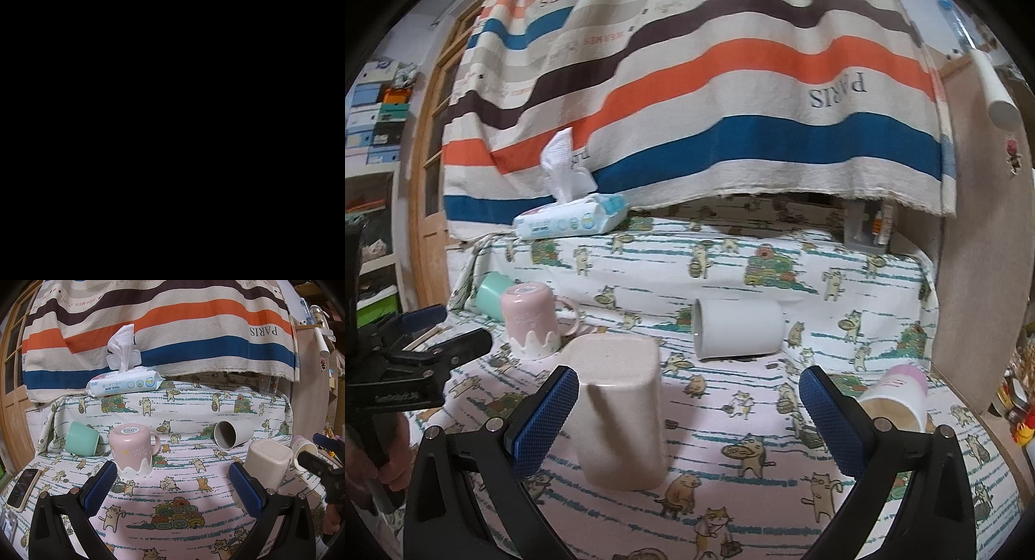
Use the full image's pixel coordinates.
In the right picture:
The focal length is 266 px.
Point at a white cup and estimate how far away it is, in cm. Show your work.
Pixel: (737, 327)
Edges: (737, 300), (737, 357)
Size in the image = 357 − 300 = 57 px
Real size ≈ 7.3 cm
Distance from the camera = focal length × real size / size in the image = 266 × 7.3 / 57 = 34.1 cm
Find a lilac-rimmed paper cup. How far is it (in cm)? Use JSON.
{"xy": [895, 398], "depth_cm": 13.5}
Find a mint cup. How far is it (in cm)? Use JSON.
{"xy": [492, 291], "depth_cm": 40.1}
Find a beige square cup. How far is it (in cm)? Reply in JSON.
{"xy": [621, 410], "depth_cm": 13.1}
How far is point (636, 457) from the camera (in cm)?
14.2
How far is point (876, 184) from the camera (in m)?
0.25
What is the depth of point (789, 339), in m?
0.38
